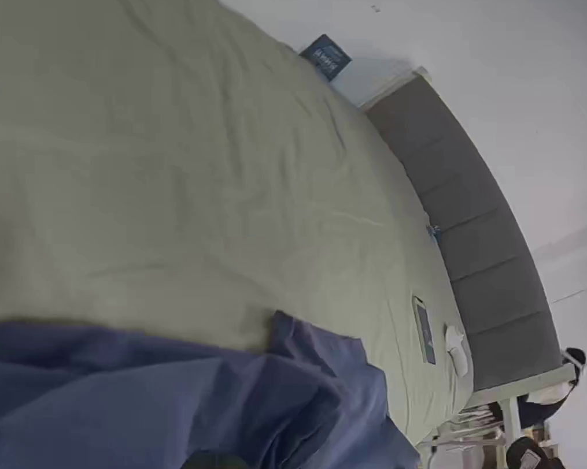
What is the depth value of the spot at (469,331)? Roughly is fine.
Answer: 34 inches
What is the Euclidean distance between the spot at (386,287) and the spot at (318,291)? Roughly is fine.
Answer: 9 inches
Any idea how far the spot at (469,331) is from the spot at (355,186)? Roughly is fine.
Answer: 22 inches
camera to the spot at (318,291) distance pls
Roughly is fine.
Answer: 14 inches
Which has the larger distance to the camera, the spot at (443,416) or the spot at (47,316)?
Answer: the spot at (443,416)
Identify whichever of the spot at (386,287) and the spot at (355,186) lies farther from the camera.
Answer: the spot at (355,186)
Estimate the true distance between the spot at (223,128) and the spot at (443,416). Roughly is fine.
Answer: 27 inches
